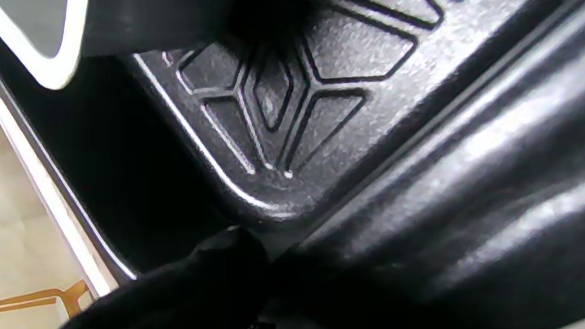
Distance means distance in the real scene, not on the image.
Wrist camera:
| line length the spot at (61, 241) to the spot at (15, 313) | 14.6cm |
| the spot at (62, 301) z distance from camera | 71.0cm |
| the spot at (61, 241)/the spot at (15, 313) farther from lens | the spot at (61, 241) |
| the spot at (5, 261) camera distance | 68.2cm |
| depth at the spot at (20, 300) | 66.9cm |
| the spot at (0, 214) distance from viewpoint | 71.2cm |
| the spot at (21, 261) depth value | 69.8cm |
